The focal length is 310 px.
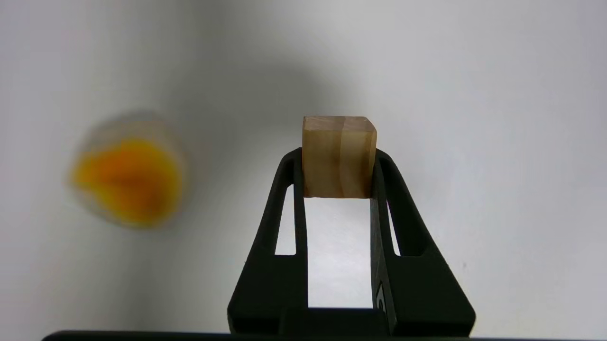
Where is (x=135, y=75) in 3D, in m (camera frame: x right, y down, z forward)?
(-0.106, -0.062, 0.192)

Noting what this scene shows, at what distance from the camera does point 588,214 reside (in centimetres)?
23.8

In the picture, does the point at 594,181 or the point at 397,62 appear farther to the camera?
the point at 594,181

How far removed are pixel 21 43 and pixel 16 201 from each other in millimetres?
97

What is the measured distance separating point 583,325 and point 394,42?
0.274m

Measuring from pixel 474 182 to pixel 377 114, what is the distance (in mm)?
89

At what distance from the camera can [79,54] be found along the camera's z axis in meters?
0.187

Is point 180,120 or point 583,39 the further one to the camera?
point 583,39

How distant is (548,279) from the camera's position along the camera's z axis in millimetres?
242

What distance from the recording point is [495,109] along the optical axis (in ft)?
0.719

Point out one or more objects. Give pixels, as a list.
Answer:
- small tan wooden cube [339,157]

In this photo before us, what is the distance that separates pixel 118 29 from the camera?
18.7 centimetres

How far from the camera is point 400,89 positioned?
21.0 cm

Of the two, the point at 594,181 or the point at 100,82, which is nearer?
the point at 100,82

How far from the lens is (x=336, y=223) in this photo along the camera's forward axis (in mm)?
218

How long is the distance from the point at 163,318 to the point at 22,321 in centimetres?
9.0

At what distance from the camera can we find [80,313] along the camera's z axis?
0.681 feet

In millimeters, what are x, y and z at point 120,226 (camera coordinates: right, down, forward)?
(-123, 34, 203)
